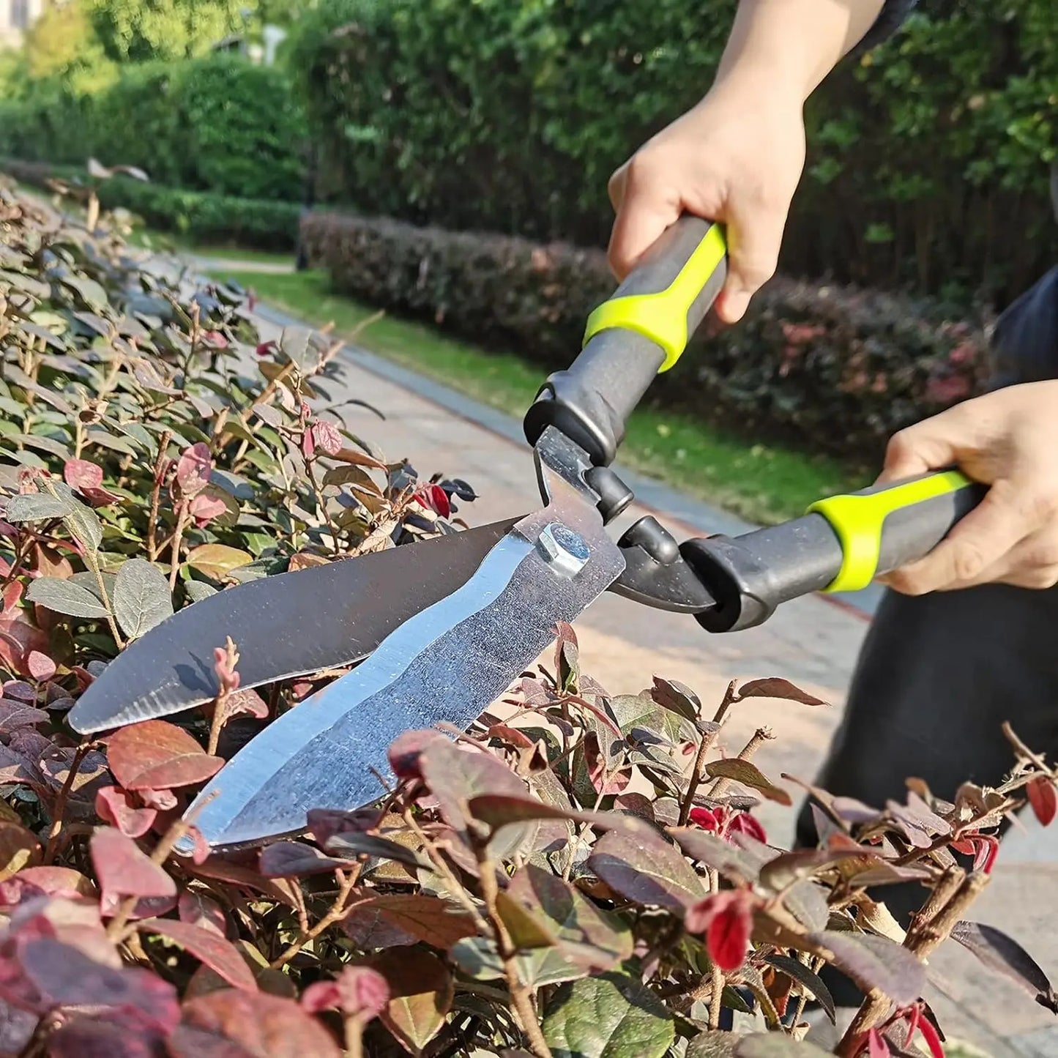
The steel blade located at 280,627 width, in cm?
around 4.8 centimetres
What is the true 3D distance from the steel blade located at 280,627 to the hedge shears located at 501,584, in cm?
around 11.6 centimetres
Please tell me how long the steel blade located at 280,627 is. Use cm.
around 22.6 centimetres
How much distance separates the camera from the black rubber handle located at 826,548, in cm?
around 93.4 centimetres
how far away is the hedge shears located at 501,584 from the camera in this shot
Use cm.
around 83.9 centimetres
